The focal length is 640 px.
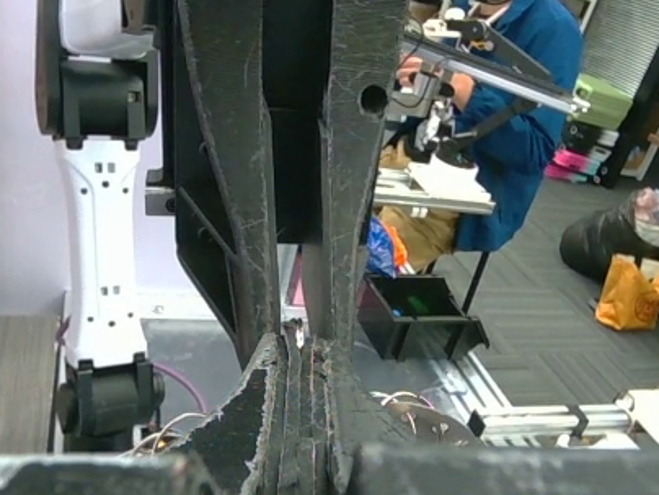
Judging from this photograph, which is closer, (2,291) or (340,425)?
(340,425)

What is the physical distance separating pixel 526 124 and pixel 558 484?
150.4cm

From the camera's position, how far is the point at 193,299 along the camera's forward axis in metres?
0.910

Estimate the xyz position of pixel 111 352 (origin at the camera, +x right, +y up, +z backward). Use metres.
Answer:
(-0.190, -0.091, -0.551)

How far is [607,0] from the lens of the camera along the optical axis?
461.7 centimetres

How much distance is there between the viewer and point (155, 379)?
0.581 m

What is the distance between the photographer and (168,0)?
18.0cm

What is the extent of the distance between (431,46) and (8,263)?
668mm

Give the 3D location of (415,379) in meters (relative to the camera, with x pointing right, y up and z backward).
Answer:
(0.119, -0.185, -0.890)

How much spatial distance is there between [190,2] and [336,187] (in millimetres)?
59

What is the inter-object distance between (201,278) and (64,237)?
70.9 cm

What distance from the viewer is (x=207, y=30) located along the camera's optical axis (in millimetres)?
164

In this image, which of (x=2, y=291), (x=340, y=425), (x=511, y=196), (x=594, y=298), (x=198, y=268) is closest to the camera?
(x=340, y=425)

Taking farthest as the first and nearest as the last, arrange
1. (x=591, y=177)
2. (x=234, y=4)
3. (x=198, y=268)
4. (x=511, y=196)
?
(x=591, y=177) > (x=511, y=196) > (x=198, y=268) > (x=234, y=4)

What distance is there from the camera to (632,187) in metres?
4.722

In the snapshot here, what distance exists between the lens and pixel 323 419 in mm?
94

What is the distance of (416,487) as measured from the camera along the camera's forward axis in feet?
0.111

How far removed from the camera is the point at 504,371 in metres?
2.451

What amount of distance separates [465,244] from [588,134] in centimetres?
342.8

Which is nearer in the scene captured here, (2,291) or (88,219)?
(88,219)

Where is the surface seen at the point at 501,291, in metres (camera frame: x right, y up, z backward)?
(0.820, -0.212, -3.066)

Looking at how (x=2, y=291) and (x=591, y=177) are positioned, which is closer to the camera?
(x=2, y=291)

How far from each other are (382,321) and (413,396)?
0.122m
